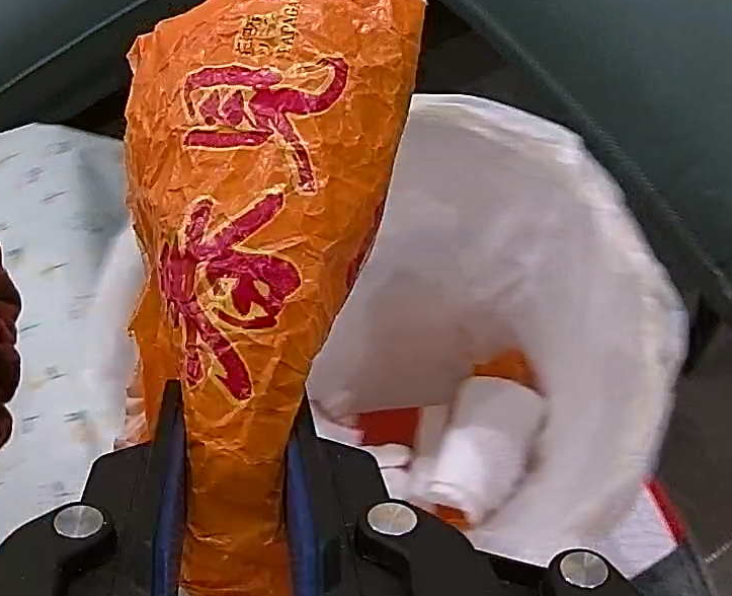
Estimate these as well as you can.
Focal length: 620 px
1. Compute the depth of pixel [52, 535] in camera coordinates.
roughly 7.0 centimeters
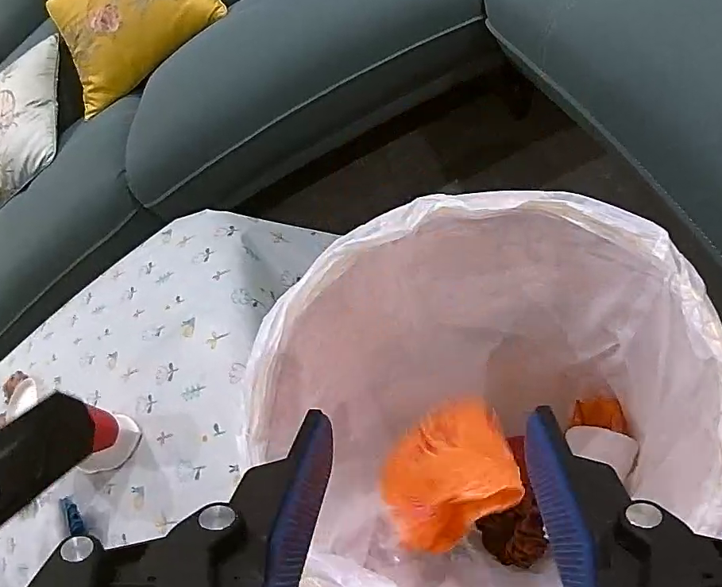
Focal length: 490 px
2. Compute the depth of pixel [407, 379] in camera coordinates.
roughly 37.3 centimeters
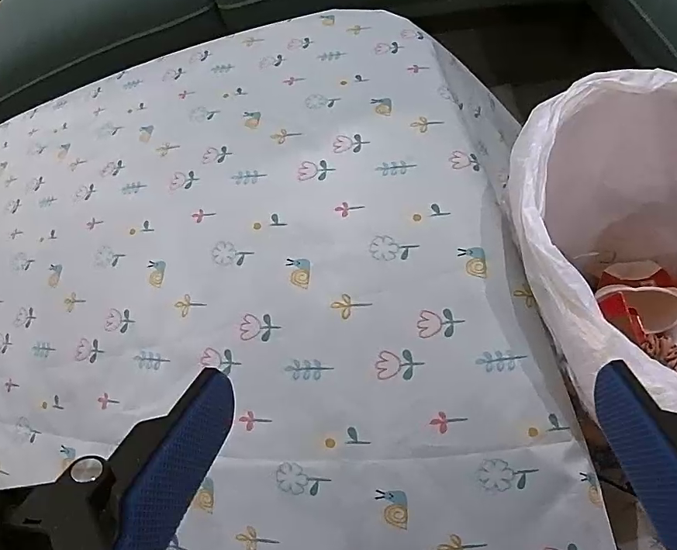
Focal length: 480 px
3. Compute the depth of pixel [74, 140] in camera coordinates.
roughly 38.1 centimeters
